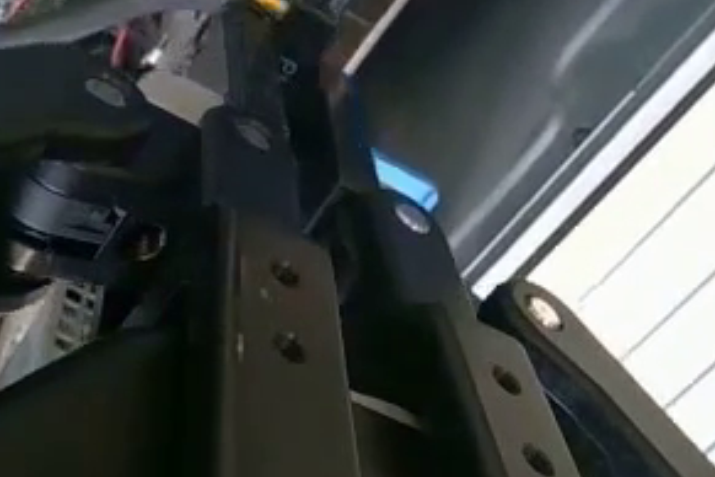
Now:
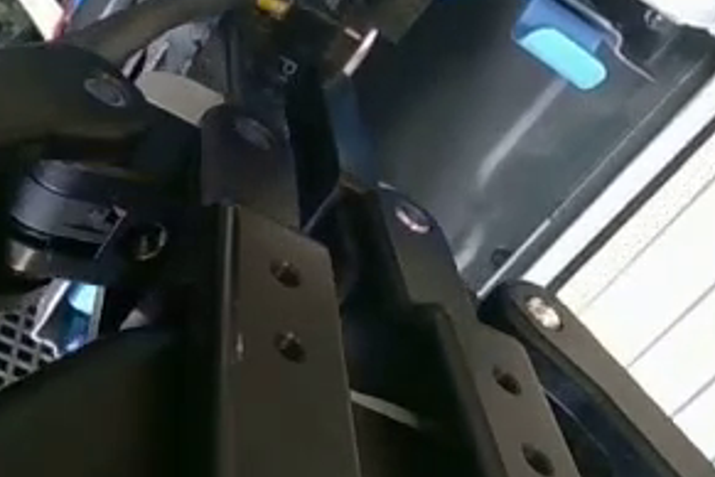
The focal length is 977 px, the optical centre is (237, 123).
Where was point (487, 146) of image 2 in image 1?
[569, 34]
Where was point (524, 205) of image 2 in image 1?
[606, 84]
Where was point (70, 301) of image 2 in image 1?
hidden
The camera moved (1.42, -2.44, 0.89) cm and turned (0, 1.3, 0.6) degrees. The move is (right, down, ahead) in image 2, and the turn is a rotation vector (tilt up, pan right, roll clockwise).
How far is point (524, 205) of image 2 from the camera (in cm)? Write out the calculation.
In image 1: (606, 84)
Lens distortion: small
Corrected for the turn = (606, 84) rotated by (0, -1.3, -0.6) degrees = (580, 81)
Disparity in y = 81 - 205 = -124 px
Pixels from centre = 81 - 123 = -42 px
Depth = (focal length · move down - pixels from centre · move ahead) / disparity = (977 · (-2.44) - (-42) · 0.89) / (-124) = (-2383.88 - (-37.38)) / (-124) = -2346.5 / (-124) = 18.9 cm
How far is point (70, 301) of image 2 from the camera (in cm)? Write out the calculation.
In image 1: hidden, so can't triangulate
Depth by eye ≈ 18.7 cm
